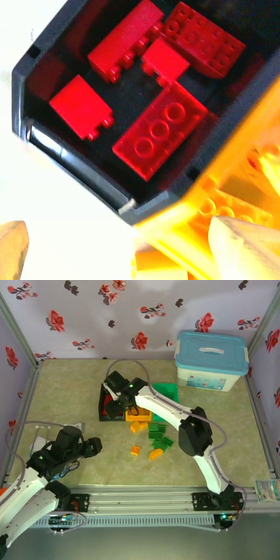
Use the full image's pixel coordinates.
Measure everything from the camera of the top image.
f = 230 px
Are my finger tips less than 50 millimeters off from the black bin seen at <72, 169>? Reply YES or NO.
NO
